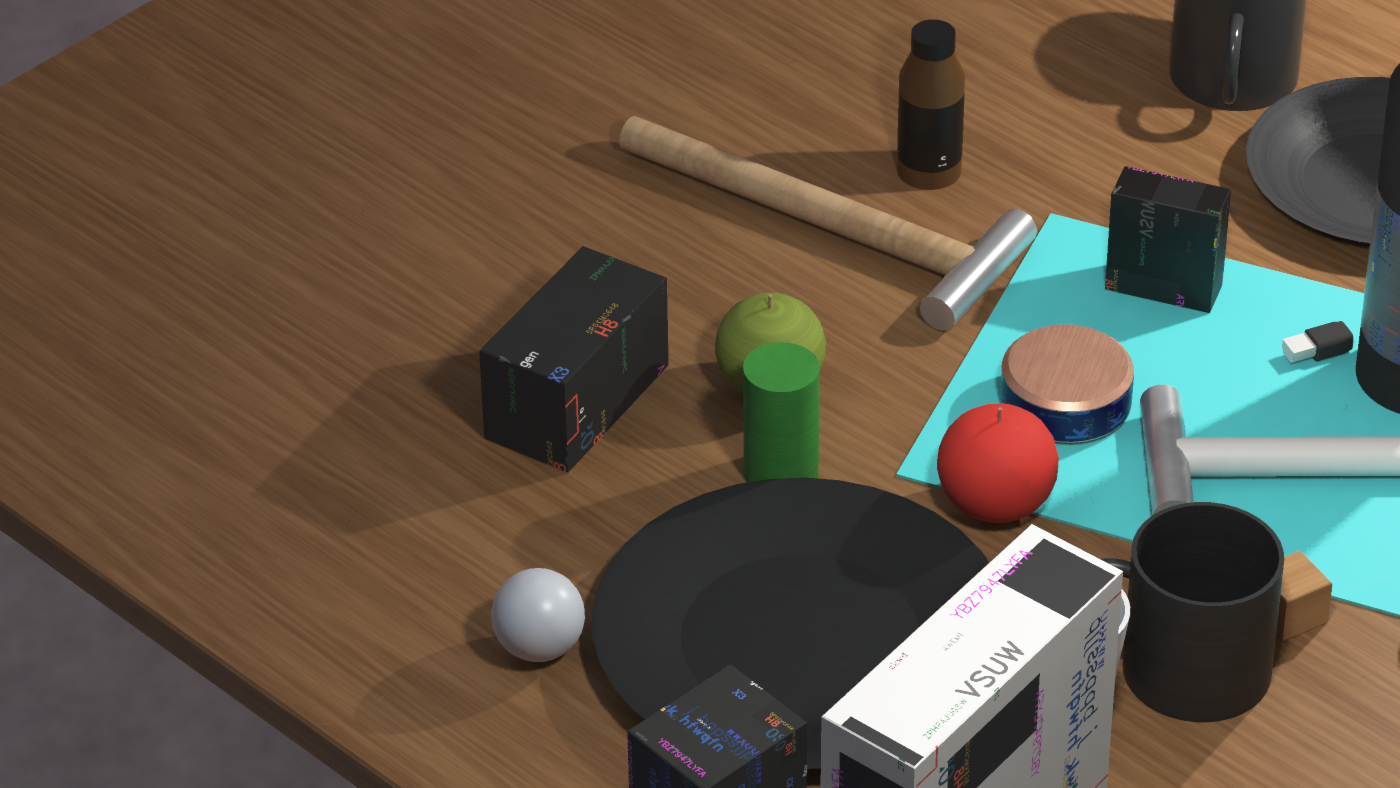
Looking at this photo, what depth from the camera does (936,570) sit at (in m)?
2.642

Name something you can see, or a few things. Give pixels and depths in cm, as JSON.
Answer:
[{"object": "mug", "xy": [1202, 611], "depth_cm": 249.8}, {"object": "ball", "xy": [538, 615], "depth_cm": 256.4}]

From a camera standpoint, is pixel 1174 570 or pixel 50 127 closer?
pixel 1174 570

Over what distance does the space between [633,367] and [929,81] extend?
1.002 feet

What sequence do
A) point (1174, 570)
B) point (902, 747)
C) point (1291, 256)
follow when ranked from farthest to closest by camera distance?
point (1291, 256) → point (1174, 570) → point (902, 747)

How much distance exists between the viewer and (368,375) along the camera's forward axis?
2.805m

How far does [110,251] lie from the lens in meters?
2.905

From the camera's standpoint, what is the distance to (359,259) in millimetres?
2896

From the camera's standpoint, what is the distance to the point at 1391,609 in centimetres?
262.6

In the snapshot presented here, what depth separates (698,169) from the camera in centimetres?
293.7

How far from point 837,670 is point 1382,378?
431 millimetres

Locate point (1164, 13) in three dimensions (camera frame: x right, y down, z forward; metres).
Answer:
(0.336, -0.276, 3.098)

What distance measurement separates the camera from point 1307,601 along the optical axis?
2597 mm

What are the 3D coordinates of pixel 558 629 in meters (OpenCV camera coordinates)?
(-0.085, 0.141, 2.568)

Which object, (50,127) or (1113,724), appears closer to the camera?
(1113,724)

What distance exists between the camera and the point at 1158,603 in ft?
8.236

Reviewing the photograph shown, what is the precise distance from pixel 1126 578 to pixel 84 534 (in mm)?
654

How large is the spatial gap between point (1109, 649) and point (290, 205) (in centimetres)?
86.3
